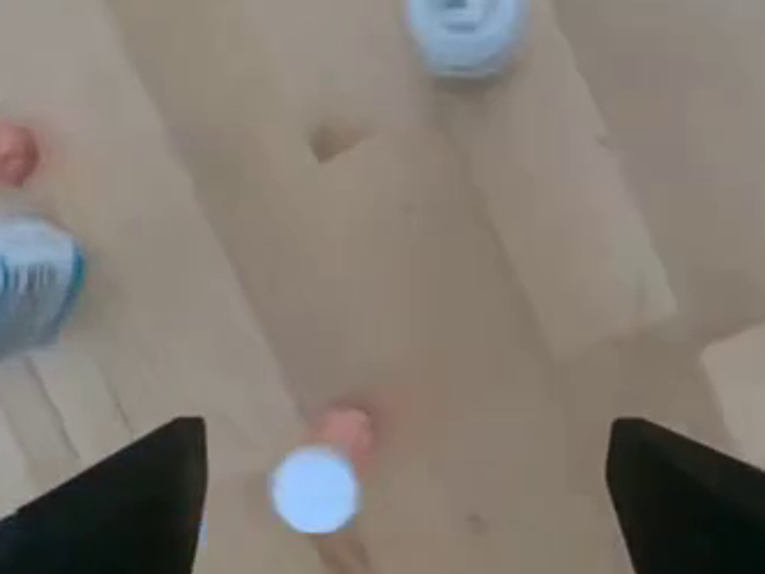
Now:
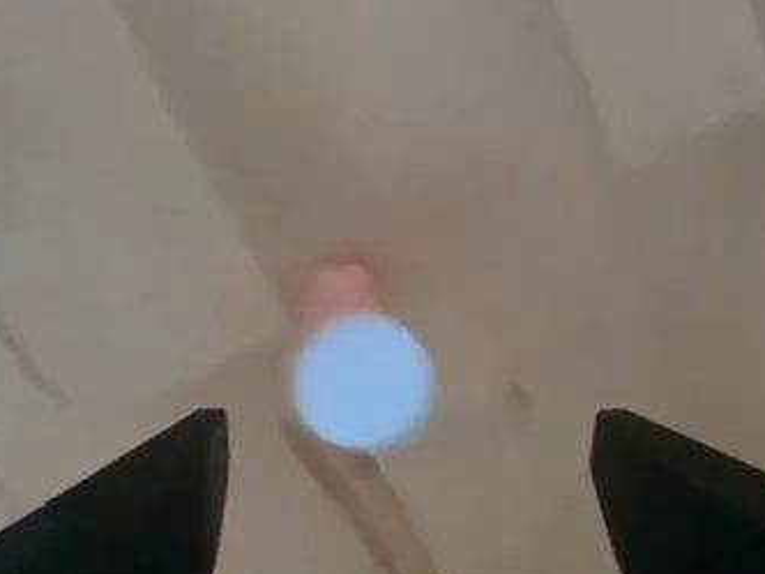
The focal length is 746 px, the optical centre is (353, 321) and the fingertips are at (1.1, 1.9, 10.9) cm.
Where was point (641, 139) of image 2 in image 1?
[569, 340]
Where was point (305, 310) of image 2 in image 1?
[320, 437]
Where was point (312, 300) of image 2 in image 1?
[326, 431]
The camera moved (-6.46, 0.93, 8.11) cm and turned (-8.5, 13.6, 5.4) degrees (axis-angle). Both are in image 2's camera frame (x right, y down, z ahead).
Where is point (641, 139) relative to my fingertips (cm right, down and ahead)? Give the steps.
Same point in image 1: (569, 340)
Lens distortion: small
Without the rotation = (569, 340) rotated by (8.5, -13.6, -5.4) degrees = (383, 218)
Shift in x = 383 − 641 = -258 px
Pixels from centre = 383 − 353 = 30 px
Depth = (focal length × move right − pixels from centre × move ahead) / shift = (746 × (-6.46) − 30 × 8.11) / (-258) = (-4819.16 − 243.3) / (-258) = -5062.46 / (-258) = 19.6 cm
Right of the camera = (x − centre x) × depth / focal length = (641 − 353) × 19.6 / 746 = 7.6 cm
Down from the camera = (y − centre y) × depth / focal length = (139 − 321) × 19.6 / 746 = -4.8 cm
From the fingertips = (right, down, depth) − fingertips = (7.6, -4.8, 19.6) − (1.1, 1.9, 10.9) = (6.5, -6.7, 8.7) cm
Would the fingertips close on that exact spot? no
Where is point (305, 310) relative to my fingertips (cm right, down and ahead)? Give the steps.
Same point in image 1: (320, 437)
Lens distortion: small
Without the rotation = (320, 437) rotated by (8.5, -13.6, -5.4) degrees = (145, 339)
Shift in x = 145 − 305 = -160 px
Pixels from centre = 145 − 353 = -208 px
Depth = (focal length × move right − pixels from centre × move ahead) / shift = (746 × (-6.46) − (-208) × 8.11) / (-160) = (-4819.16 − (-1686.88)) / (-160) = -3132.28 / (-160) = 19.6 cm
Right of the camera = (x − centre x) × depth / focal length = (305 − 353) × 19.6 / 746 = -1.3 cm
Down from the camera = (y − centre y) × depth / focal length = (310 − 321) × 19.6 / 746 = -0.3 cm
From the fingertips = (right, down, depth) − fingertips = (-1.3, -0.3, 19.6) − (1.1, 1.9, 10.9) = (-2.4, -2.2, 8.7) cm
Would the fingertips close on that exact spot? no
